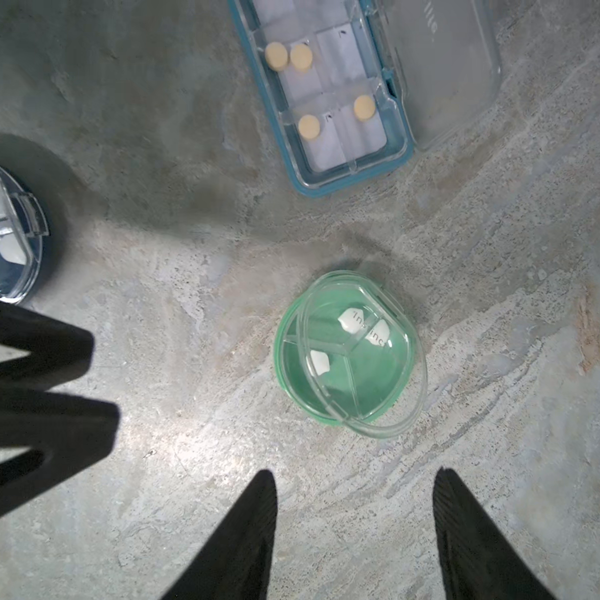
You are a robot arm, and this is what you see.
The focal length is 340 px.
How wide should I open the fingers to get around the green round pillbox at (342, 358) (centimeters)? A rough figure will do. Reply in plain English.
About 10 centimeters, judging by the image.
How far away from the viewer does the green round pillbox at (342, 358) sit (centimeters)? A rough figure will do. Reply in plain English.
It's about 19 centimeters away.
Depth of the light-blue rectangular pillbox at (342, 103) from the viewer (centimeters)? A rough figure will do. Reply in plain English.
I'd say 18 centimeters.
